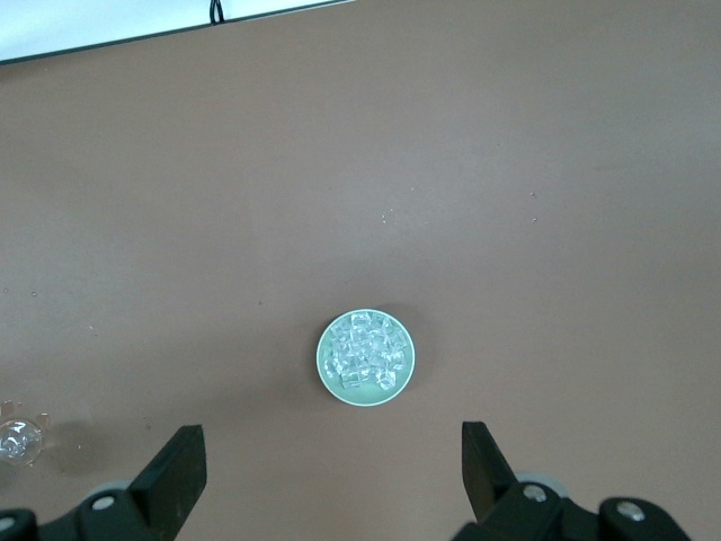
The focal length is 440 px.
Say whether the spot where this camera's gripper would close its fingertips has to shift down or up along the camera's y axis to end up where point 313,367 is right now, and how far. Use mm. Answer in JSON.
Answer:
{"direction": "down", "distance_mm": 81}

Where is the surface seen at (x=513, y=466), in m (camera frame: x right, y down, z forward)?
(0.229, 0.295, 0.660)

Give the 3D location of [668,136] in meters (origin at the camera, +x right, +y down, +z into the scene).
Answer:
(0.452, -0.200, 0.639)

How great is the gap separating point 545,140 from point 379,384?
429 millimetres

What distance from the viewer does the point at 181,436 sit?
135 mm

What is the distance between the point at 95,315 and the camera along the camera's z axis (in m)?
0.632

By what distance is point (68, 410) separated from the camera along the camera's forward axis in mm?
638

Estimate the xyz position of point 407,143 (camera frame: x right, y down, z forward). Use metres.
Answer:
(0.064, -0.186, 0.630)

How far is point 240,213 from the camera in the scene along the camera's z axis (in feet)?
2.066

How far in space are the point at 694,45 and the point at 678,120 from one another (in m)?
0.108

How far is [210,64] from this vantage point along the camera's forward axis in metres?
0.618

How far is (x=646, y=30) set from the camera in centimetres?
62.9

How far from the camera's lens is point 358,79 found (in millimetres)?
623

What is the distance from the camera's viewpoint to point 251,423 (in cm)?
64.6

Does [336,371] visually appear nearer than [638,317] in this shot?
Yes

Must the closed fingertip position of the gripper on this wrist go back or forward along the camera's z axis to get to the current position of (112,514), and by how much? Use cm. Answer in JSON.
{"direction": "back", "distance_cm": 6.5}

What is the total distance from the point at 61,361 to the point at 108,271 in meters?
0.151

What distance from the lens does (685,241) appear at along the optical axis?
64.8 centimetres

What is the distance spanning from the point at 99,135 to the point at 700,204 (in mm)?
886

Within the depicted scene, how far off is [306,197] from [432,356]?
0.297 metres

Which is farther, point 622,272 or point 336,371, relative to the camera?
point 622,272

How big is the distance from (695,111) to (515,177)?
0.938ft

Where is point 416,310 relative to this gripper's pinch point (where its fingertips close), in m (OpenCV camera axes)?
(0.089, -0.003, 0.480)

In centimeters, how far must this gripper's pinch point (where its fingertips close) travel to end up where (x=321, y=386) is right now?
49.7
